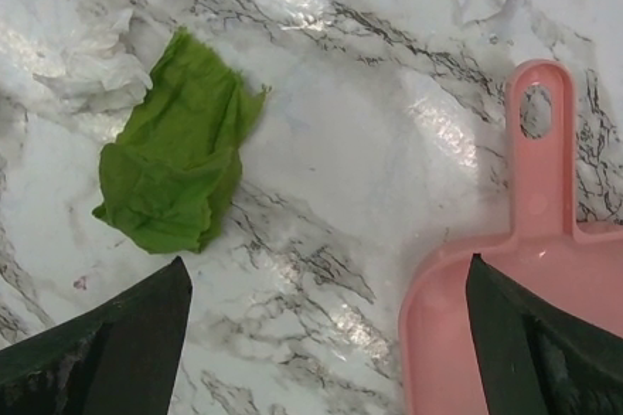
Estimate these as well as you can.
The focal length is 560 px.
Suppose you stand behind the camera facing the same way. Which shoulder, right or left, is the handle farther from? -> Left
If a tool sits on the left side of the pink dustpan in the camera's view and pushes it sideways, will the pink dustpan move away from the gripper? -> Yes
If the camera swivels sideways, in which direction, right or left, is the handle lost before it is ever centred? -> Left
